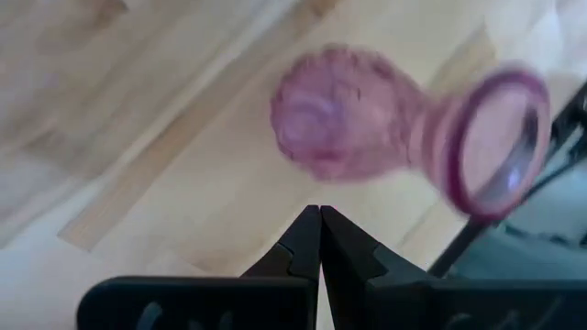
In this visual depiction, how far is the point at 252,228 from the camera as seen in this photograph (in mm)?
176

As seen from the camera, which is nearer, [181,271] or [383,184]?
[181,271]

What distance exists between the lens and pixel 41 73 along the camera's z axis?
0.390 feet

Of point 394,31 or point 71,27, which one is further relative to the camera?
point 394,31

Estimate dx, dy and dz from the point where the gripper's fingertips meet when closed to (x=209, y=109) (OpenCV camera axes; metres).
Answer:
(-0.053, -0.048, 0.039)

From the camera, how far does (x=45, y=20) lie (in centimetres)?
11.5

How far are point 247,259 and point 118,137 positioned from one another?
9.7 centimetres

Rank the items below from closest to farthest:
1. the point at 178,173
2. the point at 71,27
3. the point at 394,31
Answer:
the point at 71,27 < the point at 178,173 < the point at 394,31

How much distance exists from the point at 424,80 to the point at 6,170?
228mm

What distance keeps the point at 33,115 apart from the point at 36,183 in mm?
29

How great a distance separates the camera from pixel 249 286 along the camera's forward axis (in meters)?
0.034

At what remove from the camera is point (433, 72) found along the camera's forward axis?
0.199 m

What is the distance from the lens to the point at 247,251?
0.585ft

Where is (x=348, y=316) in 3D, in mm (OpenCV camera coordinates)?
(13, 36, 71)

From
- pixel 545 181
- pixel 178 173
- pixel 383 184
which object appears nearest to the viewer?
pixel 178 173

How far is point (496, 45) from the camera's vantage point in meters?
0.216

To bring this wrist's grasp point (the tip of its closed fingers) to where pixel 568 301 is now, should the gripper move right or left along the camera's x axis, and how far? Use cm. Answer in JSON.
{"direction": "right", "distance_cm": 2.3}

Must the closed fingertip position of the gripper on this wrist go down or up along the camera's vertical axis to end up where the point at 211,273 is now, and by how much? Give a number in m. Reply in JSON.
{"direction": "down", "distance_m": 0.043}

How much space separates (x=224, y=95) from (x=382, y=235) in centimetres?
15.0

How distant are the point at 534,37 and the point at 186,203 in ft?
0.925

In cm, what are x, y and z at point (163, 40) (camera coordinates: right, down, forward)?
(-5.9, -5.7, 13.3)

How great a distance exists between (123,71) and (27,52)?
33mm

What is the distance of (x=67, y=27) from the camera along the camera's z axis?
0.388 ft

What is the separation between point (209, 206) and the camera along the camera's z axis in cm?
16.2

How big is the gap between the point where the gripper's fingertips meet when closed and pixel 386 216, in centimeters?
12.3

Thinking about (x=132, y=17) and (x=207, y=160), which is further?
(x=207, y=160)

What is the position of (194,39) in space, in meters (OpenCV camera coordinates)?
(-0.047, -0.060, 0.137)
